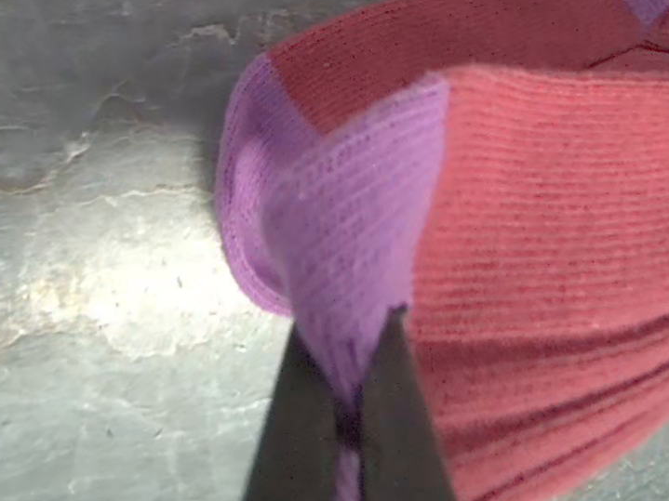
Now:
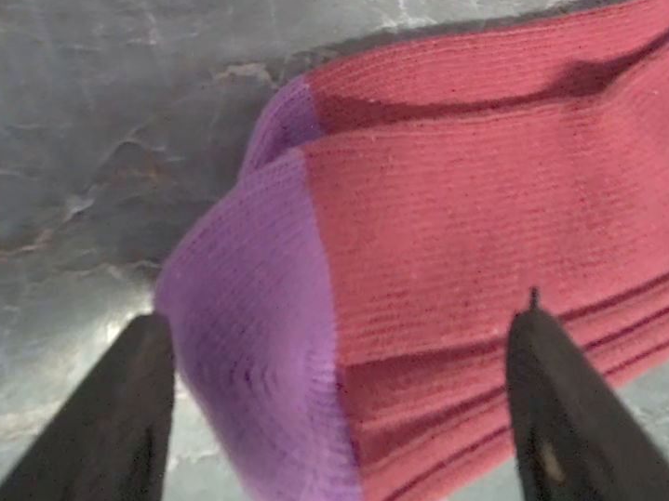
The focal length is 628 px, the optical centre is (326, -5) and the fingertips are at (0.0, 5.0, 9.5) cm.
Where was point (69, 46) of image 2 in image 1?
[56, 21]
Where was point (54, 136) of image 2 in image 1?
[52, 95]
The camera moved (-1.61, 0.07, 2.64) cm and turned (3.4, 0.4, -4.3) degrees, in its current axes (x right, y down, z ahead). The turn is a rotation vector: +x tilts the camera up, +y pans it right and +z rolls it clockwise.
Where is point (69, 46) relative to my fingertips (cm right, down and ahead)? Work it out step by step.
In image 1: (56, 21)
Lens distortion: small
With the camera's turn undone = (56, 21) rotated by (-3.4, -0.4, 4.3) degrees = (47, 38)
Parallax in x = 47 - 69 = -22 px
Pixels from centre = 47 - 326 = -279 px
Depth = (focal length × move right - pixels from centre × move ahead) / parallax = (628 × (-1.61) - (-279) × 2.64) / (-22) = (-1011.08 - (-736.56)) / (-22) = -274.52 / (-22) = 12.5 cm
Right of the camera = (x - centre x) × depth / focal length = (69 - 326) × 12.5 / 628 = -5.1 cm
Down from the camera = (y - centre y) × depth / focal length = (46 - (-5)) × 12.5 / 628 = 1.0 cm
From the fingertips = (right, down, depth) - fingertips = (-5.1, 1.0, 12.5) - (0.0, 5.0, 9.5) = (-5.1, -4.0, 3.0) cm
Would closing now pinch that exact spot? no
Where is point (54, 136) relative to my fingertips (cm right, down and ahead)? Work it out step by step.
In image 1: (52, 95)
Lens distortion: small, but non-square pixels can throw off triangulation
Depth by eye ≈ 12.6 cm
Right of the camera ≈ -5.5 cm
Down from the camera ≈ 2.6 cm
From the fingertips = (right, down, depth) - fingertips = (-5.5, 2.6, 12.6) - (0.0, 5.0, 9.5) = (-5.5, -2.4, 3.1) cm
Would closing now pinch that exact spot? no
